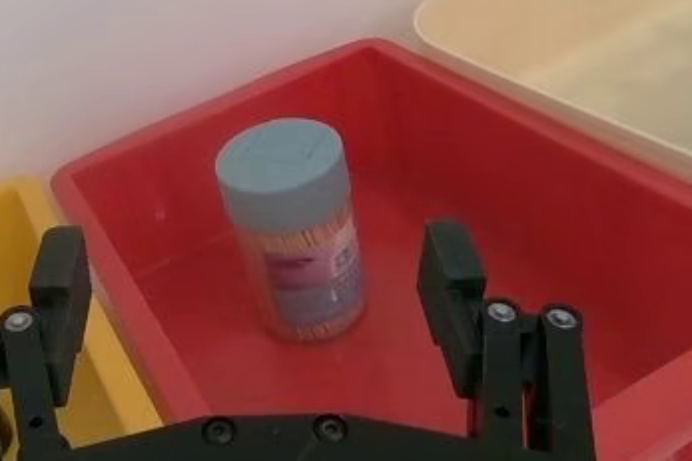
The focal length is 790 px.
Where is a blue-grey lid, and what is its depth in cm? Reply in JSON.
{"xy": [280, 170], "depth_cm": 29.8}
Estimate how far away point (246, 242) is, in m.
0.313
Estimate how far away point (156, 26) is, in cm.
38.7
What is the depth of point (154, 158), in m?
0.366
